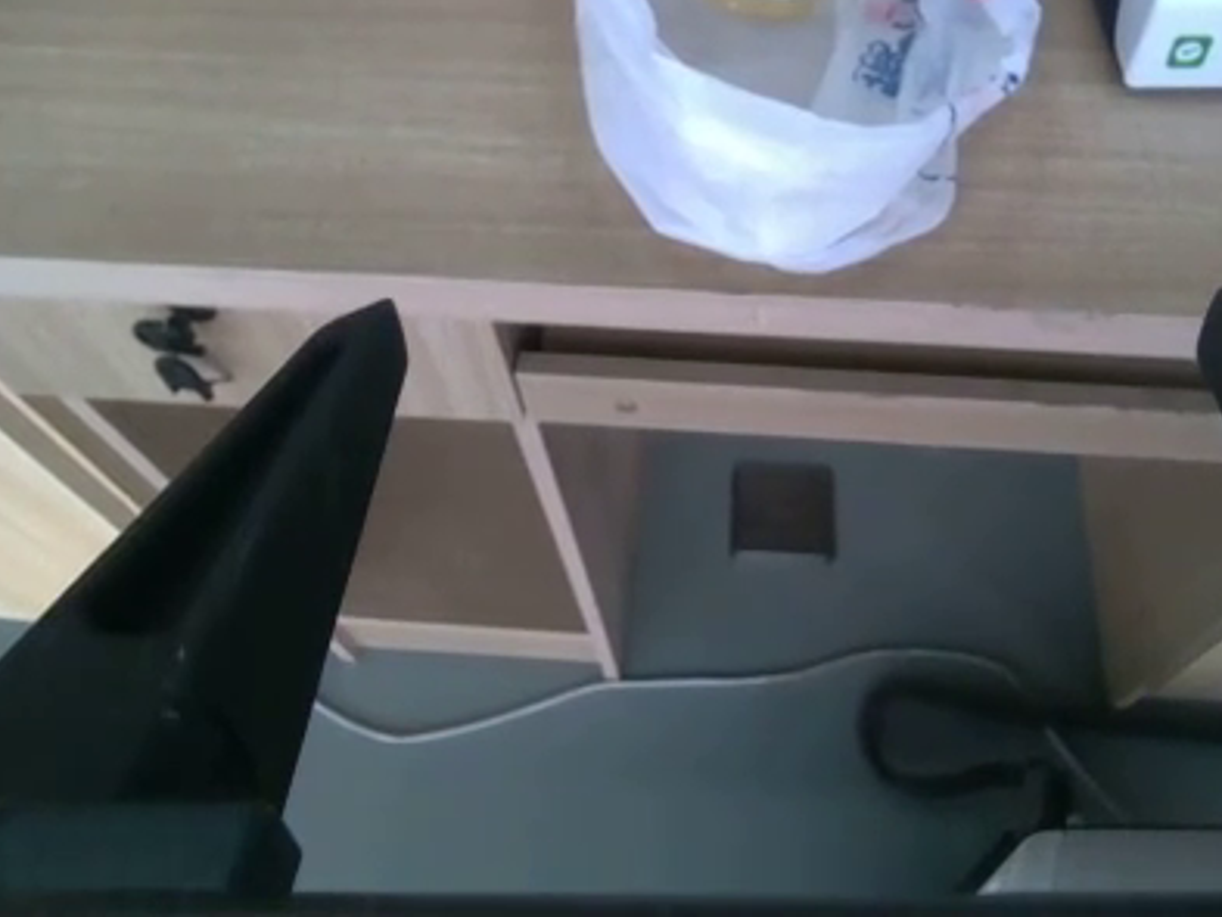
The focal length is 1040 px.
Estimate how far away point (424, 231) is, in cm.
43.7
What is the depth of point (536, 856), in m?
0.957
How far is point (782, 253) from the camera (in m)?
0.390
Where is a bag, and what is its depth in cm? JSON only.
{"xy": [775, 125], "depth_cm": 34.3}
